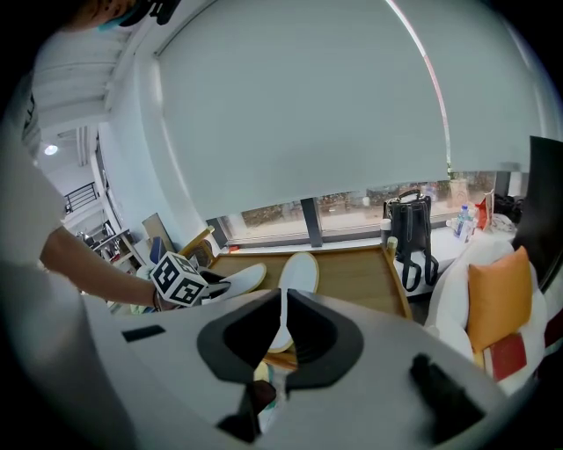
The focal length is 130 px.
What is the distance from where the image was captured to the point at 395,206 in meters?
0.54

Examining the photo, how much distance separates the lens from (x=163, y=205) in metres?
0.84

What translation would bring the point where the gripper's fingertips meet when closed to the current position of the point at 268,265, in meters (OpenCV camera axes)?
(-0.048, 0.087, 0.329)

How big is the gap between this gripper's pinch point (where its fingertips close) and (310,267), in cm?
25.5

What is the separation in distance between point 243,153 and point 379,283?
828mm

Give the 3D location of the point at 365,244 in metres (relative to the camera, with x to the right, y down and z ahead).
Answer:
(0.512, 0.128, 0.766)

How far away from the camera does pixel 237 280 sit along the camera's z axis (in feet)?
1.22

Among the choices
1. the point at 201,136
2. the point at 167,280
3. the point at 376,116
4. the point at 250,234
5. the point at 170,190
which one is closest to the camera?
the point at 167,280

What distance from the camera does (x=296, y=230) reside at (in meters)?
1.06

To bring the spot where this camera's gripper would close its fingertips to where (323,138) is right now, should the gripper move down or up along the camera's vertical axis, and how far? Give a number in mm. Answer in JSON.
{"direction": "up", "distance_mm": 459}

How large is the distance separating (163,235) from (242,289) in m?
1.26

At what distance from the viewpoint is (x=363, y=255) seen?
339 mm

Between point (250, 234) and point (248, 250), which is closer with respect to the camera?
point (248, 250)

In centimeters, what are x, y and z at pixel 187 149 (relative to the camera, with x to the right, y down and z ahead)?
(-71.0, -54.8, 76.8)

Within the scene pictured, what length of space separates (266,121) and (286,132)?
0.392ft

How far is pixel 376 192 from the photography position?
843mm

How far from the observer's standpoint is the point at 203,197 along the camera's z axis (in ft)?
3.04

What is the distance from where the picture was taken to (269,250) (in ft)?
3.39

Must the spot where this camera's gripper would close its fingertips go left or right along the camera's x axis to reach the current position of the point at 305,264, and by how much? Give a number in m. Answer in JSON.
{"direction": "right", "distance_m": 0.065}

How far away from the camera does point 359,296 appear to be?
0.25 metres

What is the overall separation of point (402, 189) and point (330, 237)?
0.63 m

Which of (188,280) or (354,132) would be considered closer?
(188,280)

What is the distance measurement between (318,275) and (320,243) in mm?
588

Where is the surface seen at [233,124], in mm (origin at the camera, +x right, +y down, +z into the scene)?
(-289, -566, 616)

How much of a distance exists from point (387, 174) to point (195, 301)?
85.2 centimetres

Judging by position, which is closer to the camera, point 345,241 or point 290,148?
point 290,148

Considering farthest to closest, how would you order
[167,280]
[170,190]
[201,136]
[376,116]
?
[170,190] > [201,136] > [376,116] > [167,280]
